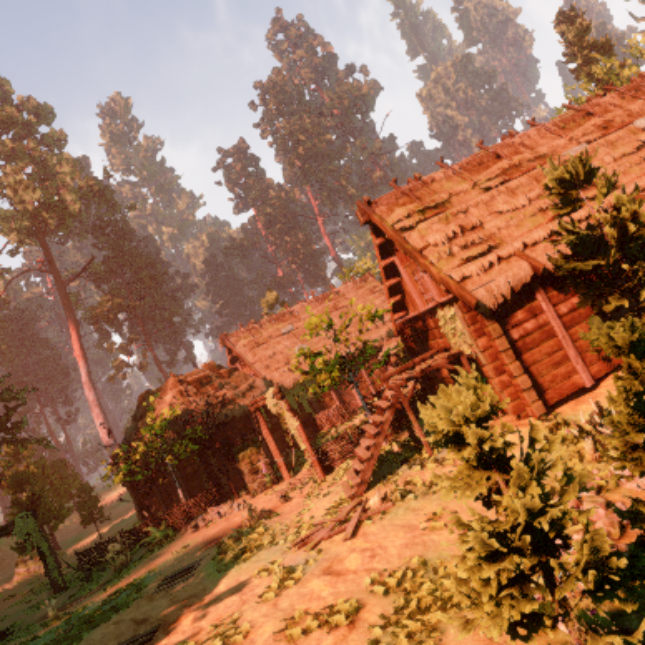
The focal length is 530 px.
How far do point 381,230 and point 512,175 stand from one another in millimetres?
4848

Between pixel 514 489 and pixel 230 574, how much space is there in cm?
1117

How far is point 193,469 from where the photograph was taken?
2623 cm

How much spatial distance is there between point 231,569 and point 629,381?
1203 centimetres

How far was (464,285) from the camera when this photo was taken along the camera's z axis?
1421 centimetres

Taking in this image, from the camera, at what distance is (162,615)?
13.6 m

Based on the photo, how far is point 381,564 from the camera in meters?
10.8

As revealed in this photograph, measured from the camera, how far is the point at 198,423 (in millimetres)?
25518

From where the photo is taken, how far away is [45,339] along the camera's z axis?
6739 centimetres

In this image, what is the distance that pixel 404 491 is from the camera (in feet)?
43.4

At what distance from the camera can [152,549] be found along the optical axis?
22.3 m

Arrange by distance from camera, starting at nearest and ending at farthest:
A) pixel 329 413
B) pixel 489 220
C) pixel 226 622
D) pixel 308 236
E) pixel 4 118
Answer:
pixel 226 622, pixel 489 220, pixel 329 413, pixel 4 118, pixel 308 236

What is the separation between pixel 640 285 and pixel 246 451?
54.6 feet

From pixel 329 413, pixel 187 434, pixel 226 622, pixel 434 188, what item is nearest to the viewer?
pixel 226 622

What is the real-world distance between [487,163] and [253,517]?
1441 centimetres

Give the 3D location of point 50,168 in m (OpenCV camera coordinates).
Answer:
(-31.03, -17.89, 60.40)

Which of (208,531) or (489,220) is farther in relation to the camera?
(208,531)

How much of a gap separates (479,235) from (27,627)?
2055 centimetres

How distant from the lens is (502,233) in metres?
15.4

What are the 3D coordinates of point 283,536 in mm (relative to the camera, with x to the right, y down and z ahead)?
(-1011, 5620, 14856)

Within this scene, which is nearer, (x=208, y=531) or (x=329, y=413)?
(x=208, y=531)

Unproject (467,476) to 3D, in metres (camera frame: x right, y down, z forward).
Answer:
(1.60, 1.65, 5.95)

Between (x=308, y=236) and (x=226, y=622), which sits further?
(x=308, y=236)
